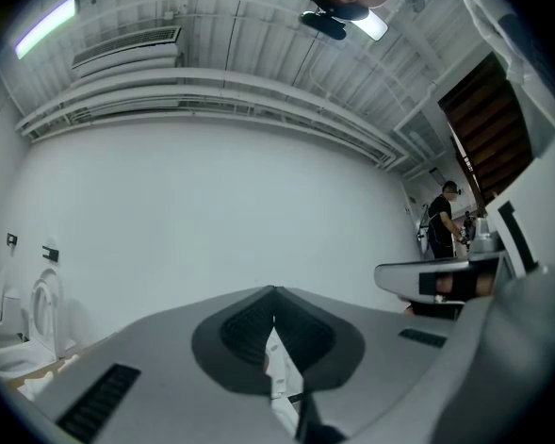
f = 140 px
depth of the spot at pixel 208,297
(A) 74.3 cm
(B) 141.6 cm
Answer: A
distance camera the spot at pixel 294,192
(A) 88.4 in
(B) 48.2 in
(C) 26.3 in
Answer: B
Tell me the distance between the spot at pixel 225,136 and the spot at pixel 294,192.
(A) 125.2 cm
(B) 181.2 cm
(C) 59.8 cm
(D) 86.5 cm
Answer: D
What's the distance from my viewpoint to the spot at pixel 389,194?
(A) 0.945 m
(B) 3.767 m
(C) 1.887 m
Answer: C
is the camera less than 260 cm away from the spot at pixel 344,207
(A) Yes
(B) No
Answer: A
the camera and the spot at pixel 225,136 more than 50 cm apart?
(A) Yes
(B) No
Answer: A
